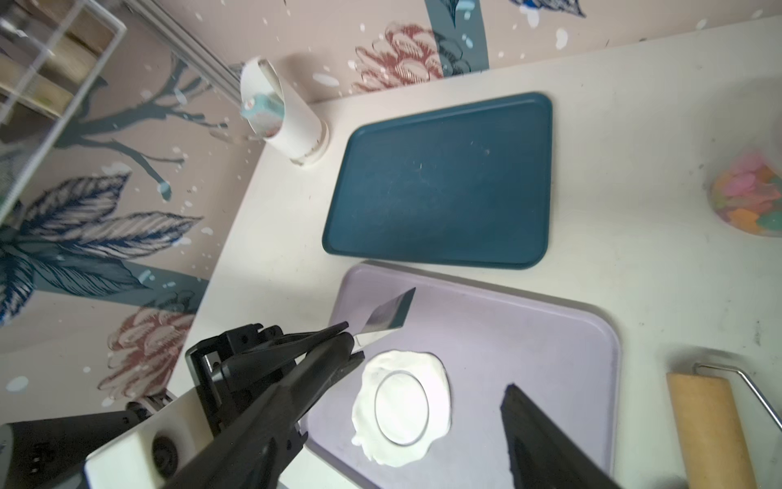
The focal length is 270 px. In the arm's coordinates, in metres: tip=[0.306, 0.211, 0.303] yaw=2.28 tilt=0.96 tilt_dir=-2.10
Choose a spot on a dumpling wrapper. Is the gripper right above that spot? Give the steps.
Dumpling wrapper: at (402, 408)
Where the gripper would land: (494, 382)
Gap right in the picture ≈ -0.122 m
Gap up in the picture ≈ -0.031 m
Picture right, in the arm's axes = (cos(yaw), sin(yaw)) = (cos(2.28), sin(2.28)) = (-0.651, 0.759)
Picture up, in the arm's axes = (-sin(yaw), cos(yaw)) = (-0.759, -0.651)
Move = gap right · picture right + gap up · picture up = -0.122 · (-0.651, 0.759) + (-0.031) · (-0.759, -0.651) = (0.103, -0.072) m
Target = tip + move = (0.306, 0.211) + (0.103, -0.072) = (0.409, 0.139) m
Length of the move = √(0.103² + (-0.072)²) = 0.126 m
Lined up (within 0.02 m)? 0.126 ≥ 0.02, so no
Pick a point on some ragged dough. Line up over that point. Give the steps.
Ragged dough: at (438, 377)
Where the gripper would land: (494, 382)
Gap right in the picture ≈ -0.070 m
Gap up in the picture ≈ 0.005 m
Picture right, in the arm's axes = (cos(yaw), sin(yaw)) = (cos(2.28), sin(2.28)) = (-0.651, 0.759)
Picture up, in the arm's axes = (-sin(yaw), cos(yaw)) = (-0.759, -0.651)
Move = gap right · picture right + gap up · picture up = -0.070 · (-0.651, 0.759) + 0.005 · (-0.759, -0.651) = (0.042, -0.056) m
Target = tip + move = (0.306, 0.211) + (0.042, -0.056) = (0.348, 0.155) m
Length of the move = √(0.042² + (-0.056)²) = 0.070 m
Lined up before moving (within 0.02 m)? 0.070 ≥ 0.02, so no
